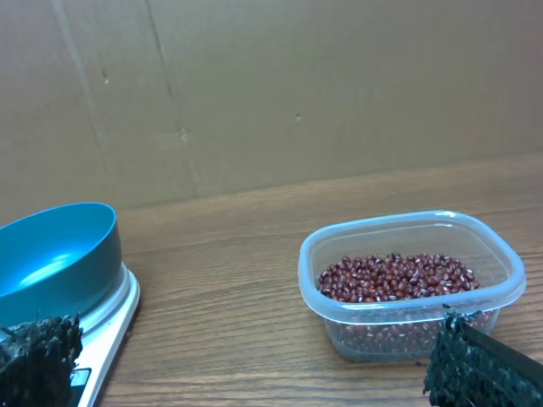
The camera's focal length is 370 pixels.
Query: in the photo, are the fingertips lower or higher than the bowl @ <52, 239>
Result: Lower.
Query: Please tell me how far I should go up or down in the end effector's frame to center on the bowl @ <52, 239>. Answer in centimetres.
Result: Down by 14.6 centimetres.
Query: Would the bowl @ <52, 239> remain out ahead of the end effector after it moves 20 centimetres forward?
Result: Yes.
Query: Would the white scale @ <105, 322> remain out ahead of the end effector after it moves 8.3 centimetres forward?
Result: Yes.
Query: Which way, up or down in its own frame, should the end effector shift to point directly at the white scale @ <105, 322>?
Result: Down.
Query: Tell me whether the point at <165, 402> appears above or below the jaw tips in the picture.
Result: Below.
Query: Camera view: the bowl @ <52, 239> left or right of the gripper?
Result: Left.
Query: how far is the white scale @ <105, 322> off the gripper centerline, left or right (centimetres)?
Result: Left by 14.9 centimetres.
